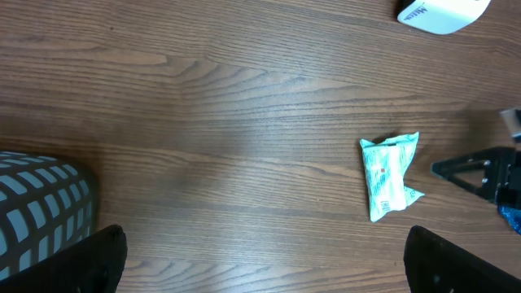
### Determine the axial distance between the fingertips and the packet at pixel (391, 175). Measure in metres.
0.258

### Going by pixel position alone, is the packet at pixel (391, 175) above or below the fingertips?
above

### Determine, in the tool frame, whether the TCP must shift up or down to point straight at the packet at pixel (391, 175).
down

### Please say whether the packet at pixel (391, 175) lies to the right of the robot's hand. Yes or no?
yes

